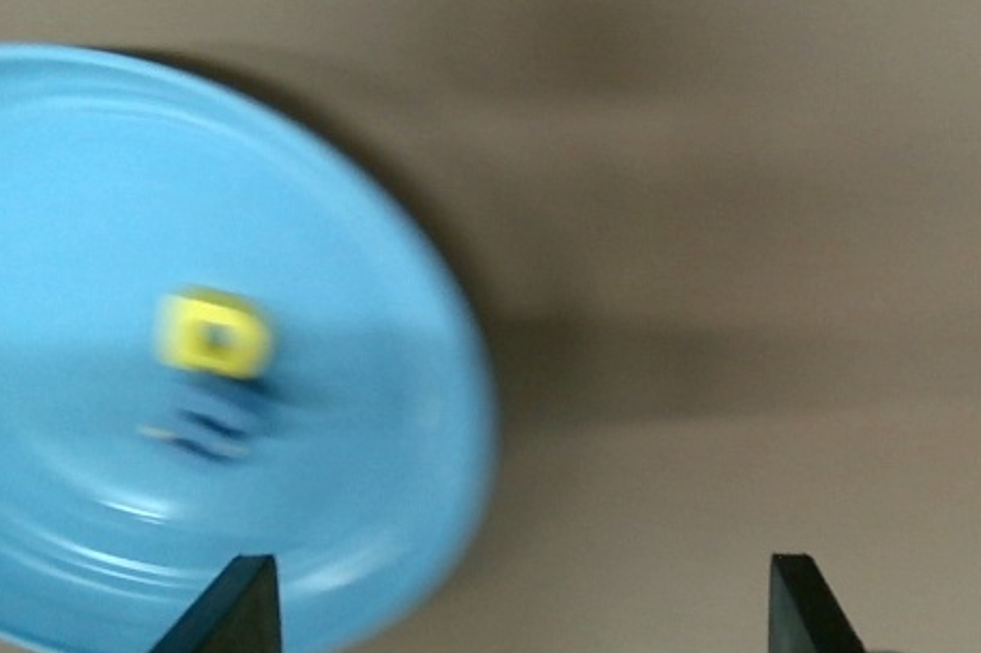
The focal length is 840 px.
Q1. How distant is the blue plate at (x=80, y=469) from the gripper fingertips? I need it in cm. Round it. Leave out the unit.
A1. 17

